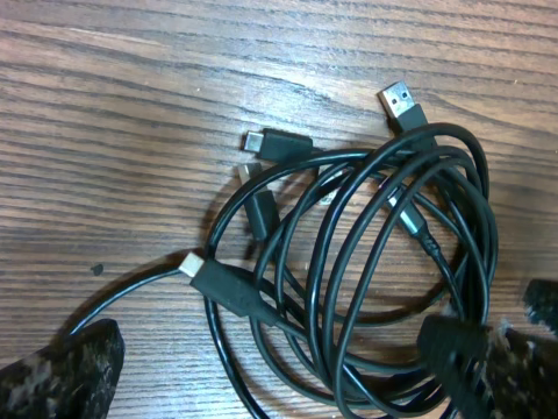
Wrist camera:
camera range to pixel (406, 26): 0.164 metres
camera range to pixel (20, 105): 0.140 metres
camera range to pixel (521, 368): 0.078 metres
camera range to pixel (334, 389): 0.141 metres
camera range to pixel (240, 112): 0.156 metres
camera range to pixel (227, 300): 0.146 metres
